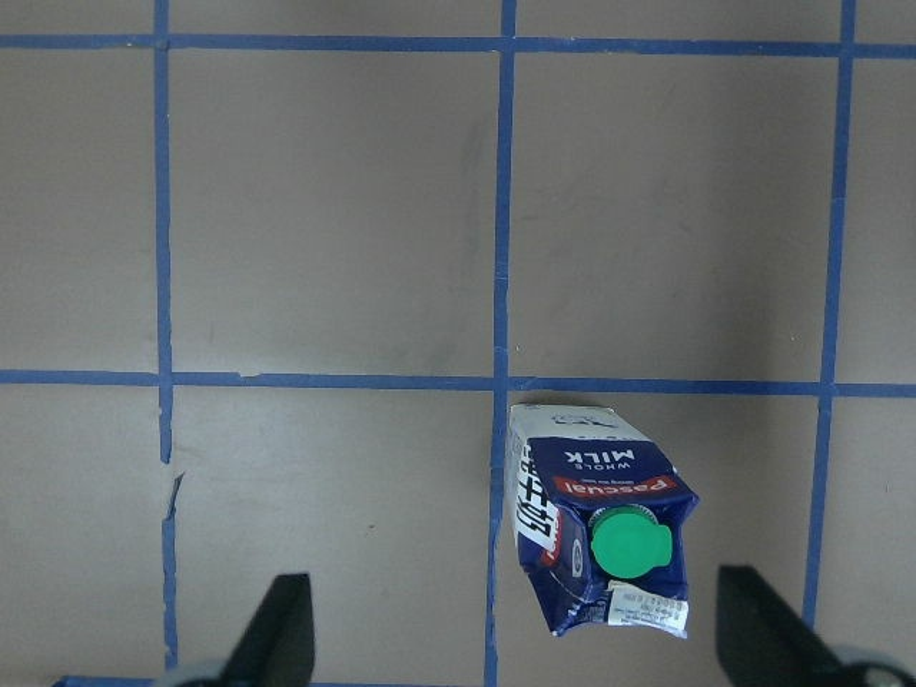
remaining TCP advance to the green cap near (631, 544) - 13.2cm.
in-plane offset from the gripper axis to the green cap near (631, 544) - Right by 6.4cm and down by 4.7cm.
